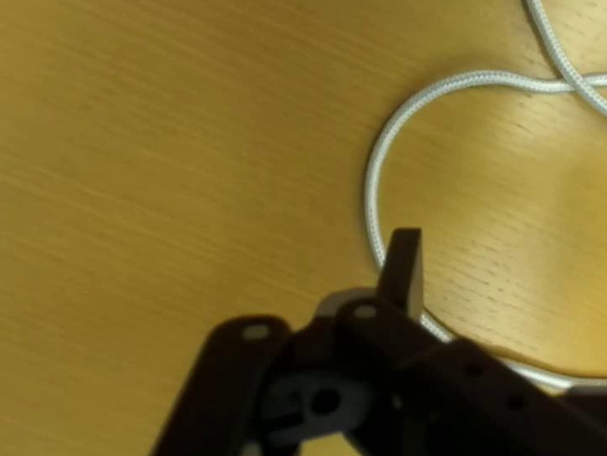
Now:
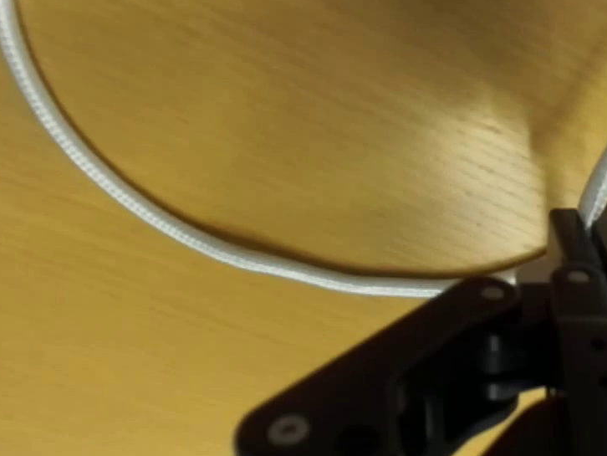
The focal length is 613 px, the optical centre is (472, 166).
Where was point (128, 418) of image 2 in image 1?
out of view
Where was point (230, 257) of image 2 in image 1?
hidden
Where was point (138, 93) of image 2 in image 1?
[440, 242]
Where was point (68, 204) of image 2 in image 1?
hidden
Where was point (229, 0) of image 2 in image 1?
[510, 179]
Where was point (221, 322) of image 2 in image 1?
hidden
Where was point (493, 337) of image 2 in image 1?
on the gripper
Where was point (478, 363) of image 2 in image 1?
on the gripper
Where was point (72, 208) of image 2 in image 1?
hidden
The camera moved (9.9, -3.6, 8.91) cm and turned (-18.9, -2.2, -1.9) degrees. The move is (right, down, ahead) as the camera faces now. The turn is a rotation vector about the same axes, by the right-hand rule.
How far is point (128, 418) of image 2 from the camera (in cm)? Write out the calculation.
In image 1: out of view, so can't triangulate
Depth ≈ 25.3 cm
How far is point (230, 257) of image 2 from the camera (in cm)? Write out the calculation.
In image 1: hidden, so can't triangulate
Depth ≈ 21.2 cm
